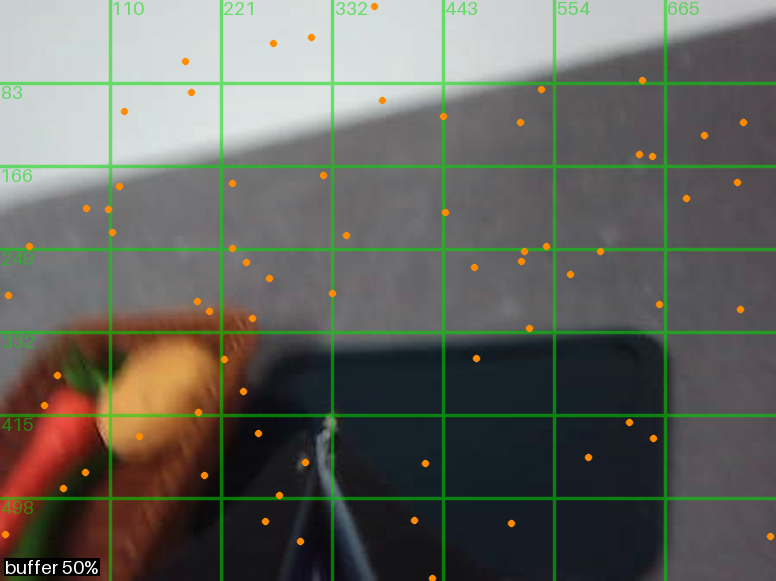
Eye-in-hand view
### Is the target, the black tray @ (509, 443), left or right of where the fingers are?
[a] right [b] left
[a] right

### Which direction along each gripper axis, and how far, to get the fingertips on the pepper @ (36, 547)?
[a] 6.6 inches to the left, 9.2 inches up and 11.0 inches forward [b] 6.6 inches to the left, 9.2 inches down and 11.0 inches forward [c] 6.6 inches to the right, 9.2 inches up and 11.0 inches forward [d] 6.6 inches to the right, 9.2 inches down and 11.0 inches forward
[b] 6.6 inches to the left, 9.2 inches down and 11.0 inches forward

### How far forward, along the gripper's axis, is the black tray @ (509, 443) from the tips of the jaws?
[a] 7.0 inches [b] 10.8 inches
[b] 10.8 inches

